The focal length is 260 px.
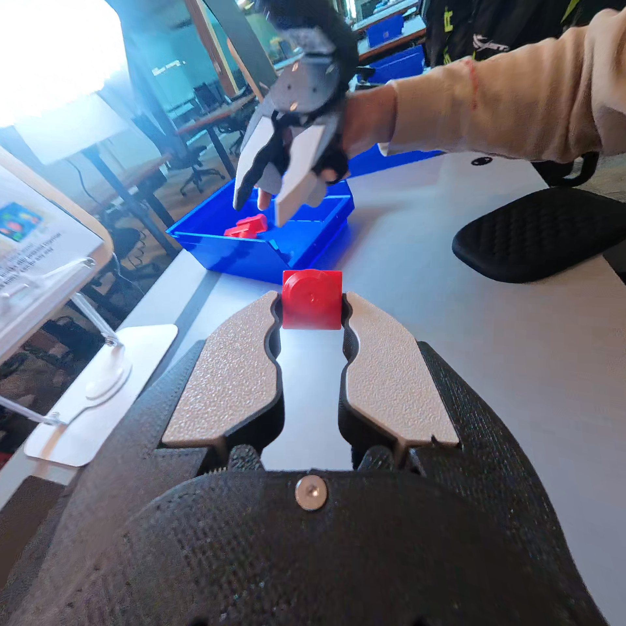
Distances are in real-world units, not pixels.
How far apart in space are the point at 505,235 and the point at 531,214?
0.05 m

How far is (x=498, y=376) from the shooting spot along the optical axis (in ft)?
0.81

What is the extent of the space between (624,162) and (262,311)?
230.7 centimetres

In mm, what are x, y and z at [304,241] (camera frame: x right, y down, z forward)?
(-17, -140, 517)

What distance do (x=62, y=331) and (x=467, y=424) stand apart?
2.21 m

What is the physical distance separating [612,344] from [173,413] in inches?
13.67

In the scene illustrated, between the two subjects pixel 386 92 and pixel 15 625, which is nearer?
pixel 15 625

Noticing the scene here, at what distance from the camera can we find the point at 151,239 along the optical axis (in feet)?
10.18

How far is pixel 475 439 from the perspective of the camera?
6.3 centimetres

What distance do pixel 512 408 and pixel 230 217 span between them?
1.992 feet

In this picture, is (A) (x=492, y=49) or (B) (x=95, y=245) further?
(A) (x=492, y=49)

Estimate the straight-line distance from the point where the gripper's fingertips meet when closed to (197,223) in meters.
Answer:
0.50

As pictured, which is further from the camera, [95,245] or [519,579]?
[95,245]

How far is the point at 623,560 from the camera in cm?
15.8

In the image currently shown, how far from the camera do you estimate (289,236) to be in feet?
1.81

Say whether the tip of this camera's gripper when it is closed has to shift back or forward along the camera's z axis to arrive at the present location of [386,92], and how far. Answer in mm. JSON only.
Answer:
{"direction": "forward", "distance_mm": 133}

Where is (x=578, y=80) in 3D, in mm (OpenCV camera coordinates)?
(261, -229, 259)

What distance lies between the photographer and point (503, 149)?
305 millimetres

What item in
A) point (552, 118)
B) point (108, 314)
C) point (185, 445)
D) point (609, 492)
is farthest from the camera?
point (108, 314)

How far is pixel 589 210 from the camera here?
318mm

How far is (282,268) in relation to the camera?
39.7 centimetres

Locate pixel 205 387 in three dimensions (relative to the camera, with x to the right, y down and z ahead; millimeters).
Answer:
(-31, 21, 76)

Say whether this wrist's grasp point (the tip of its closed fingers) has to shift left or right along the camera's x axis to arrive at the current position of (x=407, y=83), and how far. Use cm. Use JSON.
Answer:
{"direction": "right", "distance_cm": 10.0}

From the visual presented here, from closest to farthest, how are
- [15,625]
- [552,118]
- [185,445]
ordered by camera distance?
[15,625]
[185,445]
[552,118]

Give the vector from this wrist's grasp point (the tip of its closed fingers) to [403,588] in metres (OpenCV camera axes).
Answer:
(0.014, 0.050, -0.105)

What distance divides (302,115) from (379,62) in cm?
150.0

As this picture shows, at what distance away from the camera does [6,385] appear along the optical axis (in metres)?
1.90
